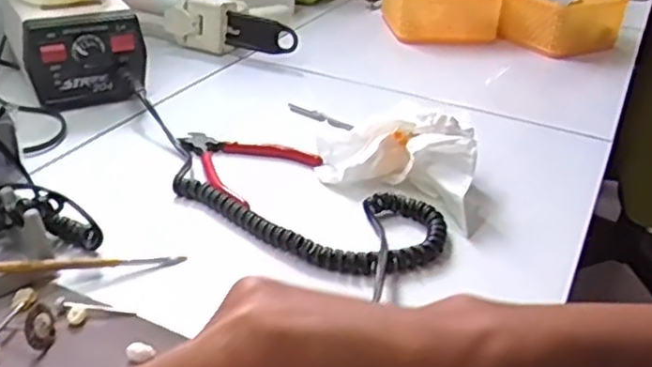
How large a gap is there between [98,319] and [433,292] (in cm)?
20.5

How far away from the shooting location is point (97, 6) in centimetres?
64.5

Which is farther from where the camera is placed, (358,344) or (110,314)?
(110,314)

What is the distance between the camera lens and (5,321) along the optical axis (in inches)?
14.90

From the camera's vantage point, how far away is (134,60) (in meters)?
0.637

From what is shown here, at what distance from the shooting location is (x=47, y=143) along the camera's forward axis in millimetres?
574

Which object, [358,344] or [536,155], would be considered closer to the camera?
[358,344]

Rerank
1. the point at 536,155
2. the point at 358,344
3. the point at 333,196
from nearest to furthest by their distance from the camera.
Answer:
the point at 358,344
the point at 333,196
the point at 536,155

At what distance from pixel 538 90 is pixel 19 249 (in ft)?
2.149

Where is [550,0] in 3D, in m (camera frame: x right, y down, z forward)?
(0.259, -0.212, 0.785)

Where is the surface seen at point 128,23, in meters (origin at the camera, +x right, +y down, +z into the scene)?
(-0.179, -0.145, 0.624)

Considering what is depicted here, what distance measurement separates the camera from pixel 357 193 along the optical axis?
52.5 cm

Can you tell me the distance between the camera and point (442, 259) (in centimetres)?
45.7

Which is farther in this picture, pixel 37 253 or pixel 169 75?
pixel 169 75

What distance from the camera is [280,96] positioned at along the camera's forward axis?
0.749m

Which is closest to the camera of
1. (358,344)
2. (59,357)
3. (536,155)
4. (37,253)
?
(358,344)

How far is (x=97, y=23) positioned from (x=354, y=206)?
28.4 cm

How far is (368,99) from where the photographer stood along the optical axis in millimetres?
694

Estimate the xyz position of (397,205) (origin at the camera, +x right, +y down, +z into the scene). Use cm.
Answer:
(5.2, 1.6, 49.6)

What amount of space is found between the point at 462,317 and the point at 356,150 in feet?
0.973

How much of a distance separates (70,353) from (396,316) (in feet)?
0.657

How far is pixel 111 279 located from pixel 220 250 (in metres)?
0.082

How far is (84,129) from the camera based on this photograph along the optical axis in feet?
1.947
